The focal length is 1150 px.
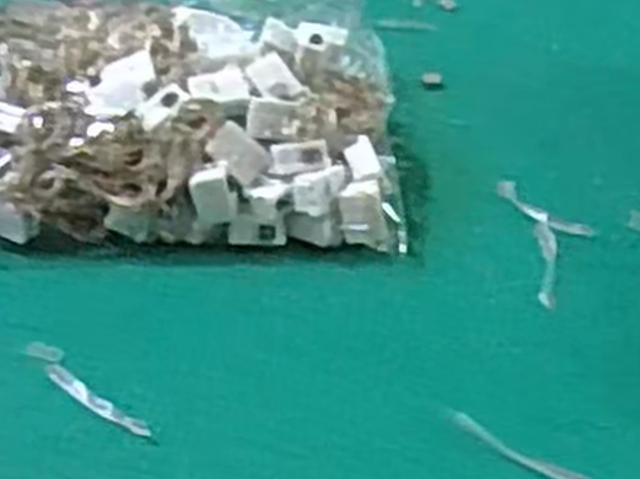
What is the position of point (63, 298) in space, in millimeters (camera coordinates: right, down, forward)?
(-117, 27, 517)

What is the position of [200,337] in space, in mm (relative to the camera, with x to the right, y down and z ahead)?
(-51, 42, 491)

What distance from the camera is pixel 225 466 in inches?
16.87

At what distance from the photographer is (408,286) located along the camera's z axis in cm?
51.9

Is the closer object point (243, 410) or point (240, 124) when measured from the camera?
point (243, 410)

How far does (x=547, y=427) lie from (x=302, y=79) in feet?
0.73

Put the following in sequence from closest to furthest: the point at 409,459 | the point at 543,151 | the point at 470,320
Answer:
the point at 409,459, the point at 470,320, the point at 543,151

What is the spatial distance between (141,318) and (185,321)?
20mm

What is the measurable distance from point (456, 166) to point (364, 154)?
0.08m

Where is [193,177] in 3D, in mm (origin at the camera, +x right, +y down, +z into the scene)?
(-58, -28, 528)

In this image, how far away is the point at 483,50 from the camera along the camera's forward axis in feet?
2.38

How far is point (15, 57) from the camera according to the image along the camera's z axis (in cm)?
57.4

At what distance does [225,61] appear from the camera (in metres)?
0.58

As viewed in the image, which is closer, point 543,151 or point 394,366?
point 394,366

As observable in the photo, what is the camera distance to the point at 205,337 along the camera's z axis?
49.1cm

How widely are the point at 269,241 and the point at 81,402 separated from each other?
0.13 meters

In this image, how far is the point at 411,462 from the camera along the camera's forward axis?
428 mm

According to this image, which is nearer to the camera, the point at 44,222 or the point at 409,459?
the point at 409,459

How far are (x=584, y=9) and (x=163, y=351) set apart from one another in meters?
0.42

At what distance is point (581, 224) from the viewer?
1.840 ft

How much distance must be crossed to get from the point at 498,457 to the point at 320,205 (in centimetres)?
15.5

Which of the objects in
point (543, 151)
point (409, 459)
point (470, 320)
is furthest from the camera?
point (543, 151)

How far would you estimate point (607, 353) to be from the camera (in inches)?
19.07
